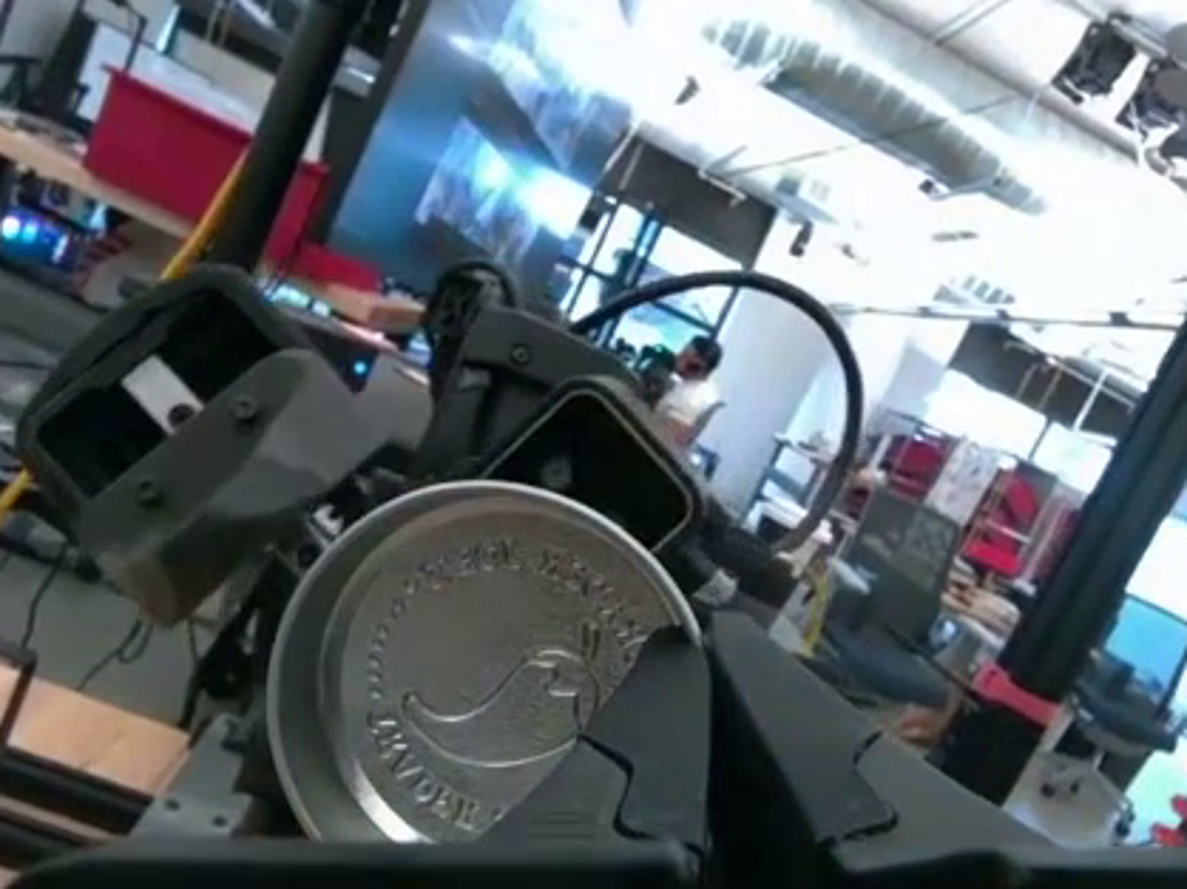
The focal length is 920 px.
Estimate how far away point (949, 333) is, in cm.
480.0
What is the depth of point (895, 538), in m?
3.615
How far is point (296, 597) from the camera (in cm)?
10.6
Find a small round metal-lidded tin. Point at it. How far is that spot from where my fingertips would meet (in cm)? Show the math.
Where the fingertips would meet: at (709, 665), depth: about 11.0 cm
Small round metal-lidded tin: at (481, 606), depth: about 10.9 cm
Ahead = object depth - fingertip depth = 10.9 - 11.0 = -0.1 cm
Right of the fingertips: about -2.7 cm
Down from the fingertips: about -0.7 cm
Straight-line distance = sqrt(ahead^2 + right^2 + down^2) = sqrt((-0.1)^2 + (-2.7)^2 + (-0.7)^2) = 2.8 cm
